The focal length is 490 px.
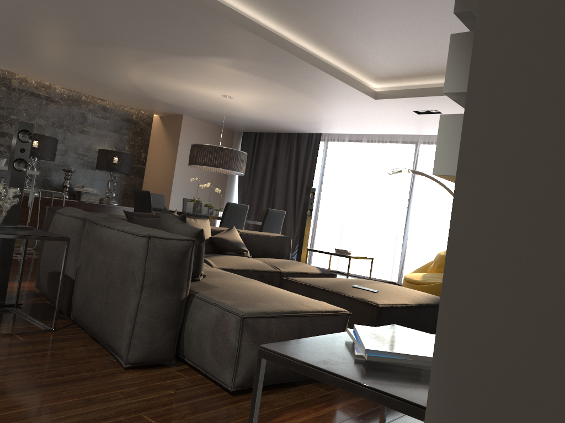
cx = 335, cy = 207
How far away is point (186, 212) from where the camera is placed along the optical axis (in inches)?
257

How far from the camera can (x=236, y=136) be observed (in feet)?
33.2

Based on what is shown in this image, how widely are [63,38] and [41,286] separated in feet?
10.2

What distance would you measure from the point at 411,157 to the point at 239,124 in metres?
3.27

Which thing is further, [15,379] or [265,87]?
[265,87]

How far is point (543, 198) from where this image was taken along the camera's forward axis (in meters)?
0.53

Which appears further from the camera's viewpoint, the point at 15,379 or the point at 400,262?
the point at 400,262

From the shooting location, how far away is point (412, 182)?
325 inches

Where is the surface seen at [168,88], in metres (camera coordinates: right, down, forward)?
(-2.44, -1.72, 7.05)

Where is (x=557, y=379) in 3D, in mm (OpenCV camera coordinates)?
(225, 176, 493)

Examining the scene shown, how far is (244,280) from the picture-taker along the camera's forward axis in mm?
3074

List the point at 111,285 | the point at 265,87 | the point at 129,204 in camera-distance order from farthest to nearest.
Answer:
1. the point at 129,204
2. the point at 265,87
3. the point at 111,285

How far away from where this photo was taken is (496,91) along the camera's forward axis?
589mm

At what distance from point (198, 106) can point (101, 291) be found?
19.1 feet

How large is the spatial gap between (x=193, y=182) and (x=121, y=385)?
739cm

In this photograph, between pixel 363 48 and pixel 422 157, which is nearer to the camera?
pixel 363 48

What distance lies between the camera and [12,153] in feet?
11.0

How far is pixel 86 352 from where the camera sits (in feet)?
8.45

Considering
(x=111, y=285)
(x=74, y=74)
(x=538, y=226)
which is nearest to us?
(x=538, y=226)

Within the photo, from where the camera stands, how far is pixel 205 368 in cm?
241

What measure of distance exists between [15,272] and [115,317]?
9.20 ft

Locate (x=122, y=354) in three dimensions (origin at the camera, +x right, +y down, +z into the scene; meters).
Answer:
(-1.06, 0.74, 2.41)

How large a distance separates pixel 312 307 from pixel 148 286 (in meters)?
0.84
